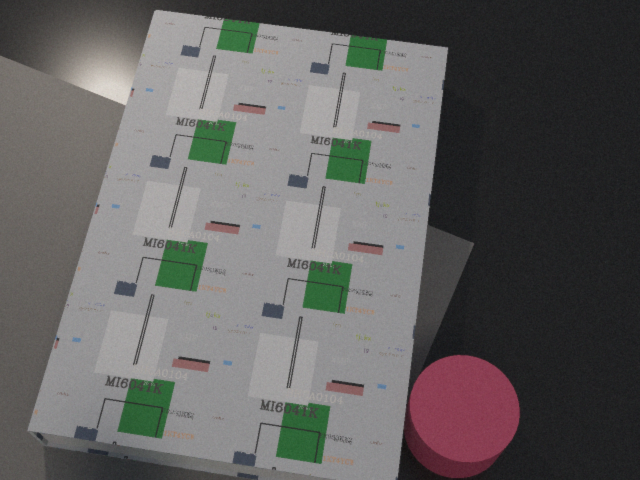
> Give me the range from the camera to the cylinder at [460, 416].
41.4 centimeters
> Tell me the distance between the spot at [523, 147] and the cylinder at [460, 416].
17.6 centimeters
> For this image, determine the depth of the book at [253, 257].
45.2 centimeters
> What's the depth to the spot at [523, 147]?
51.8 centimeters
